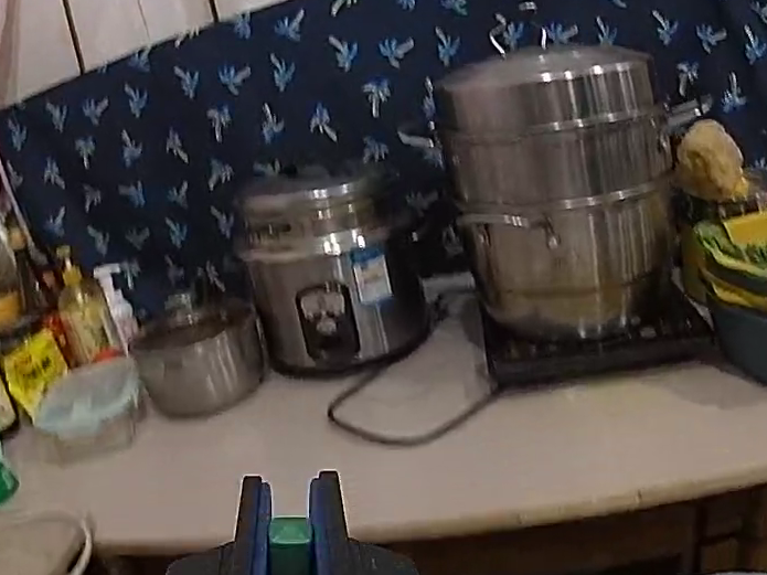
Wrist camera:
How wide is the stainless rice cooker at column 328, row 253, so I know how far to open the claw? Approx. 222 millimeters
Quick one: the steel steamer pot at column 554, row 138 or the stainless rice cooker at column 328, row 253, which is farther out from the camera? The stainless rice cooker
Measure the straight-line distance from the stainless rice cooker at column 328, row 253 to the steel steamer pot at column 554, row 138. Approx. 322 millimeters
